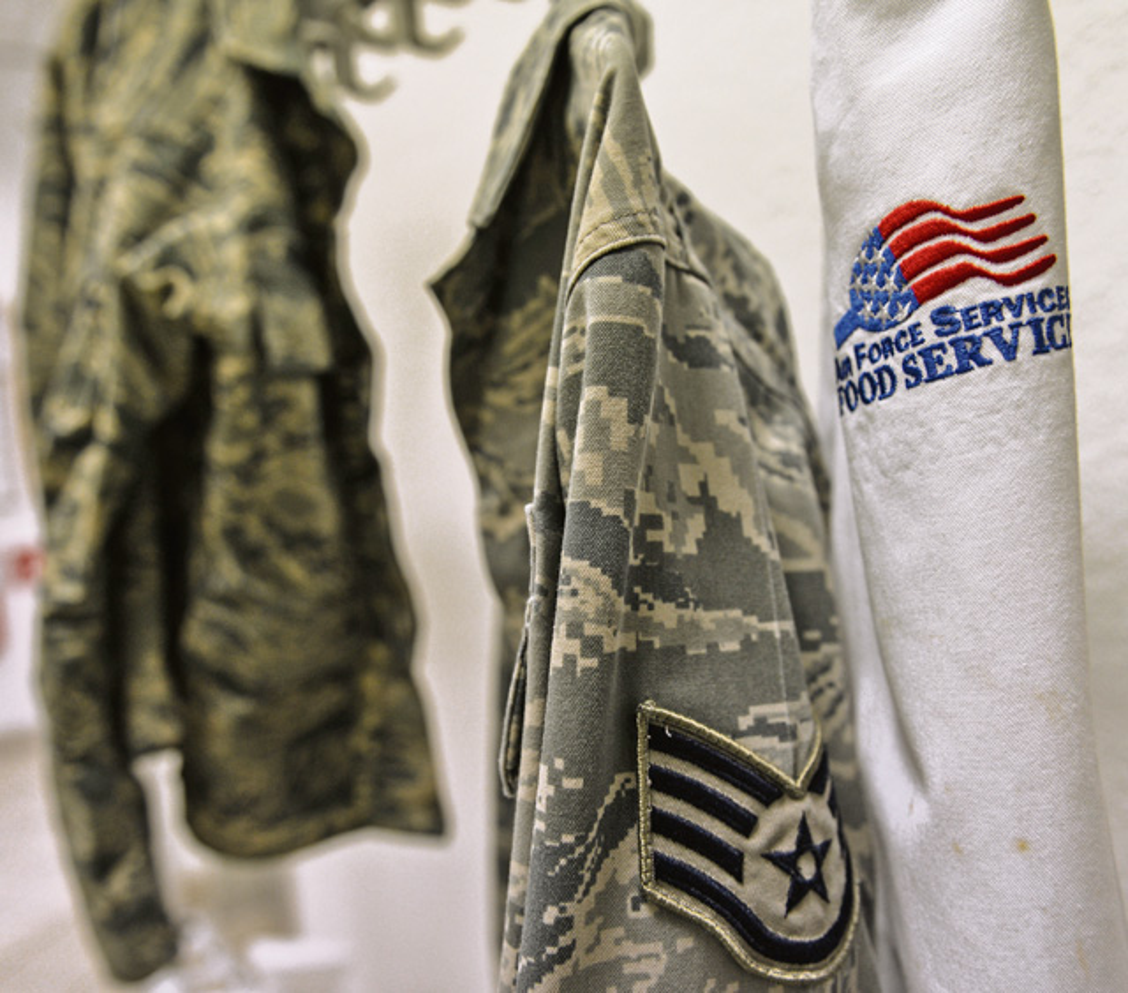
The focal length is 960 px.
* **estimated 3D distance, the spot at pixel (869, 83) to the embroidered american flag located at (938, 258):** 6 cm
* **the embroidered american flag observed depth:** 26 cm
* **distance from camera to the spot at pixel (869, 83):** 27 cm
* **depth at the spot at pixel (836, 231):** 29 cm
